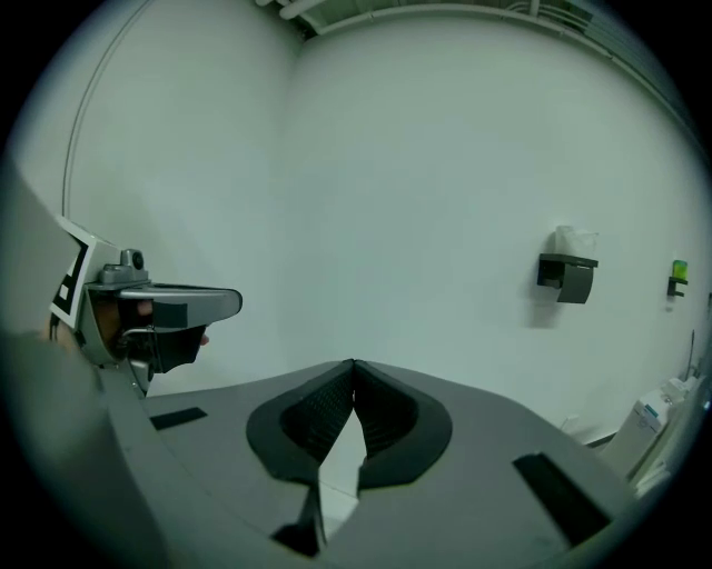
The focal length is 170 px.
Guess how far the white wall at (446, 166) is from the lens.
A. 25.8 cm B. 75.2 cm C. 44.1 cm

C.

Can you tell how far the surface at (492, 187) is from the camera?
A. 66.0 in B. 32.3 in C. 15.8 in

C.

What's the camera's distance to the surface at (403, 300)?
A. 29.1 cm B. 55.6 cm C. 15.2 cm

B.

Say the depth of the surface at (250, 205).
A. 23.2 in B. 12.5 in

A.

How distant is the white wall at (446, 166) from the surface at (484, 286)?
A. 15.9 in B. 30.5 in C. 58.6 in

A.

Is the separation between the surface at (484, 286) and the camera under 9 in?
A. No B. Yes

A.

